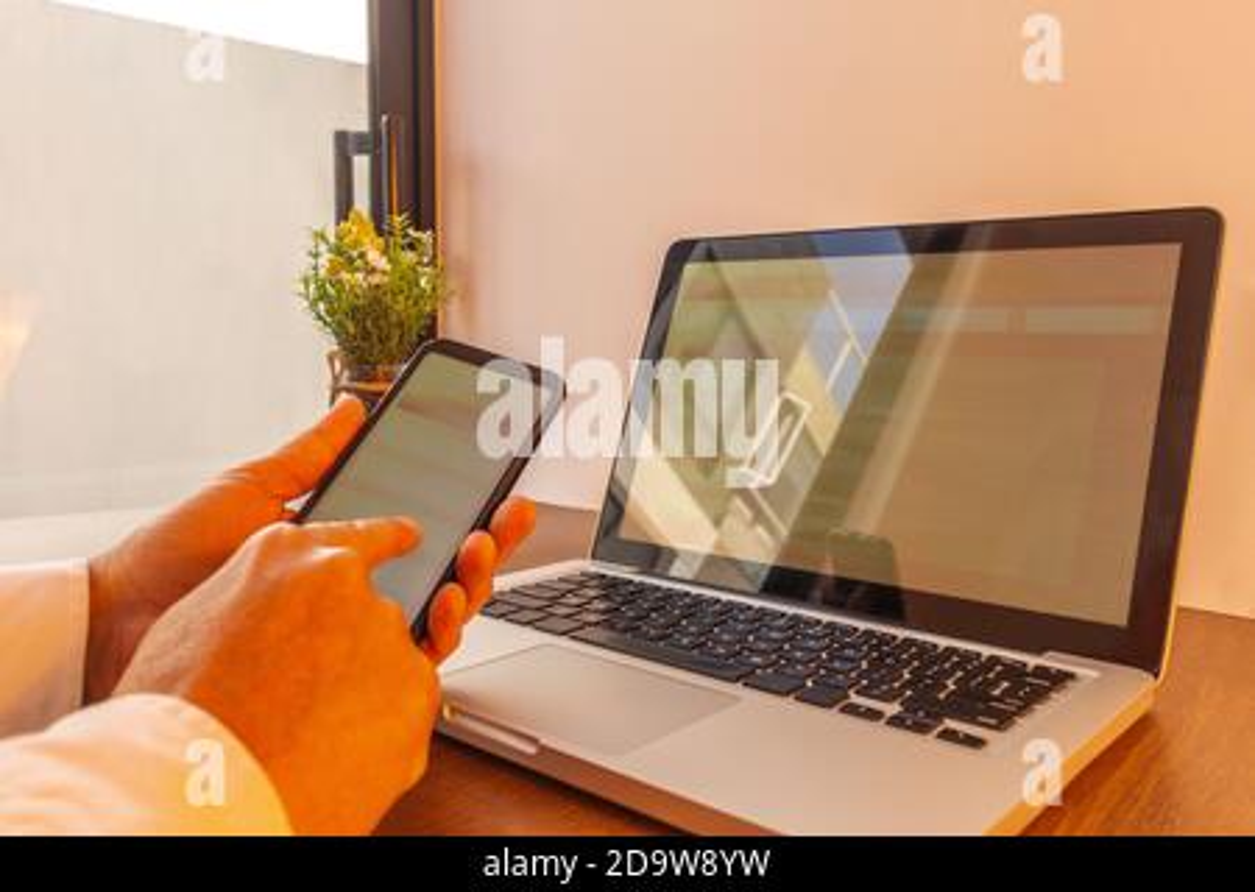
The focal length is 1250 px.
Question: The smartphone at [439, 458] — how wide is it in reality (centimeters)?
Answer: Probably around 7 cm.

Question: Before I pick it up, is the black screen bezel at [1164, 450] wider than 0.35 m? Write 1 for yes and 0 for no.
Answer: 0

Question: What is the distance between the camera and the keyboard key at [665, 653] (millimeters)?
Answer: It's roughly 559 mm from the lens.

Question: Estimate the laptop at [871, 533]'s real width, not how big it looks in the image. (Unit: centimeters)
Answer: I'd estimate 32 cm.

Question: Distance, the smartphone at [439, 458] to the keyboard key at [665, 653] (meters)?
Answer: Best guess: 0.14 m.

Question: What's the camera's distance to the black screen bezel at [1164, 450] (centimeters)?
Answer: About 57 cm.

